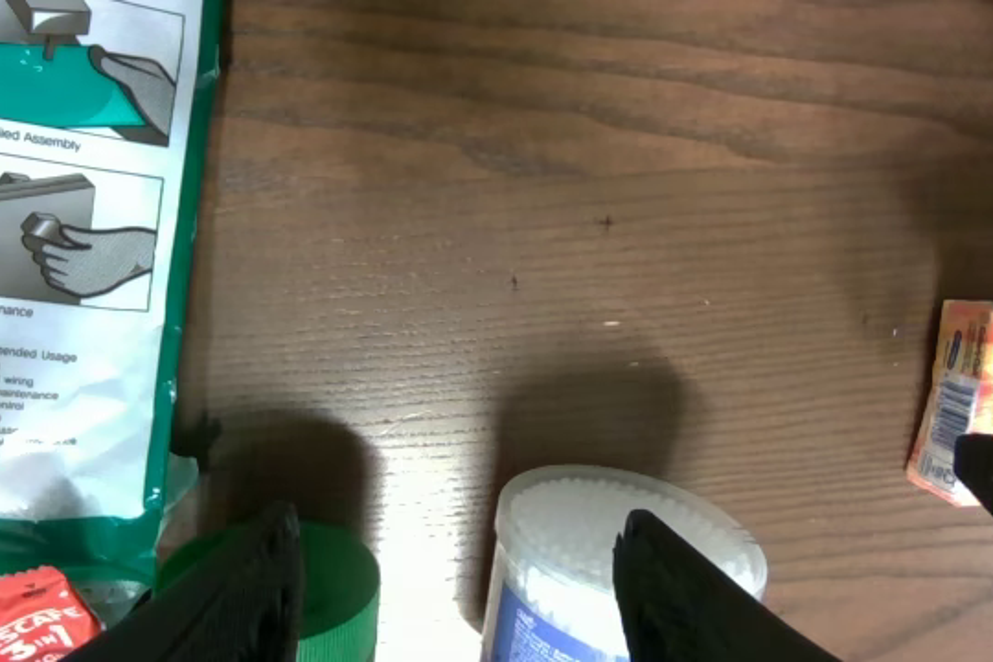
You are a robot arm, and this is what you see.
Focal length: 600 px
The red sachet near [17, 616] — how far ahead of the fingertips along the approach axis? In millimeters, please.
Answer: 39 millimeters.
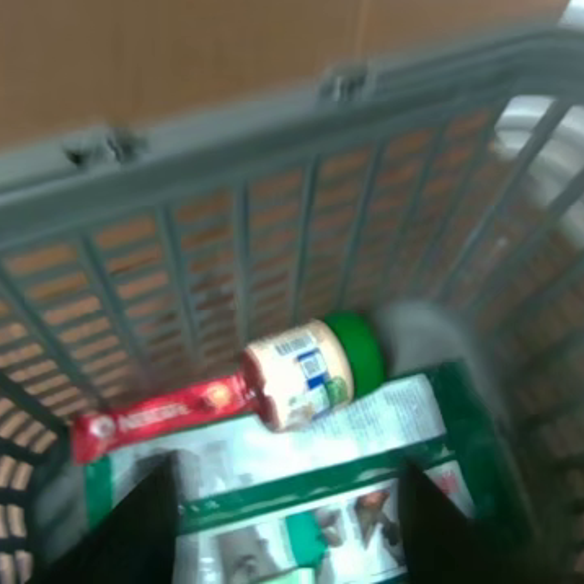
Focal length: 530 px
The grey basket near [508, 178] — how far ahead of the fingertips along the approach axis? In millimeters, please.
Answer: 247 millimeters.
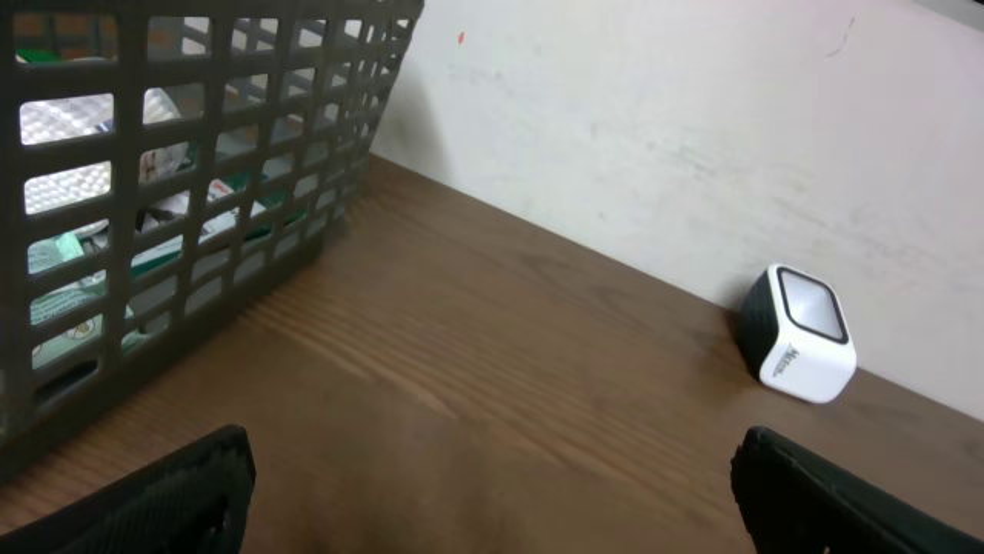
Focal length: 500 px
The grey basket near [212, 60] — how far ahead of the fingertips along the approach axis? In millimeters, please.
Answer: 126 millimeters.
